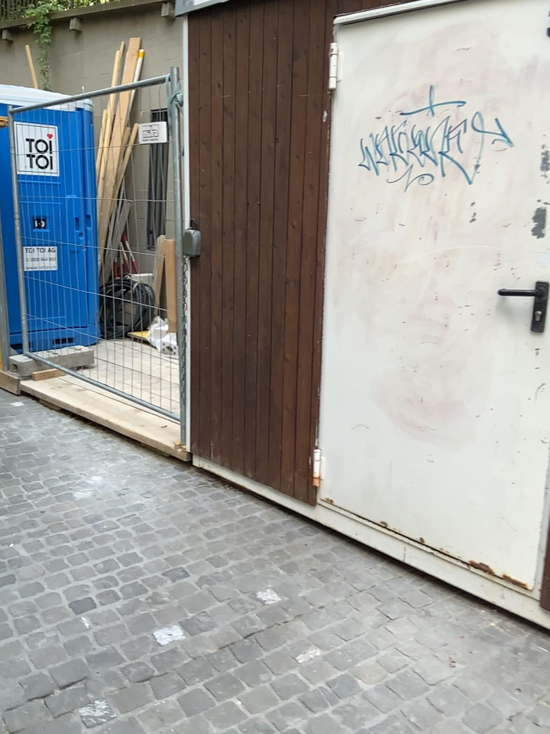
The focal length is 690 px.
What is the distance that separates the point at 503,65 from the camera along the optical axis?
7.22 feet

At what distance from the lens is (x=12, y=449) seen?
406 cm

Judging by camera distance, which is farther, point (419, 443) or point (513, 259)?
point (419, 443)

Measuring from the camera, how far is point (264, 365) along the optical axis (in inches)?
127

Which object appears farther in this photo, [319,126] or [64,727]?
[319,126]

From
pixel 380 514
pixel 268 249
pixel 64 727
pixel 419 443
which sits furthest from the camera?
pixel 268 249

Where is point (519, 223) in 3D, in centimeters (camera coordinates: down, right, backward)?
(-47, 80, -224)

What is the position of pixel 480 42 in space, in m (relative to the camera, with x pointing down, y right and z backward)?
(-1.07, 0.68, -2.25)

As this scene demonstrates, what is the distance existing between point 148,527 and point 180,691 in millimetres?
1107

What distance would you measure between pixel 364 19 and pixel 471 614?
225 centimetres

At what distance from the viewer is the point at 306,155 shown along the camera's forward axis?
286cm

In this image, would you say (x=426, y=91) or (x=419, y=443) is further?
(x=419, y=443)

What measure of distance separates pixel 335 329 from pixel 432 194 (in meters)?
0.71

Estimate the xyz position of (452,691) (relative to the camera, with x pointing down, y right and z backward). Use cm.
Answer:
(101, 55, -215)

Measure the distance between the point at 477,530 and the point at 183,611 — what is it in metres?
1.12

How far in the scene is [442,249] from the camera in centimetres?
246

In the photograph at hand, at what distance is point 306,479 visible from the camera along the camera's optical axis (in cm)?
314

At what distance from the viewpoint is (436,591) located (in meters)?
2.69

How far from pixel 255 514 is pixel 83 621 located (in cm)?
107

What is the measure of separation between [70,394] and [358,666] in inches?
126

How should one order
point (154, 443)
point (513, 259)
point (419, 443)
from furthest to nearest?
point (154, 443) > point (419, 443) > point (513, 259)

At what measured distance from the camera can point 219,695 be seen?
2.12 meters

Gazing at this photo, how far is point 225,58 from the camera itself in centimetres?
313
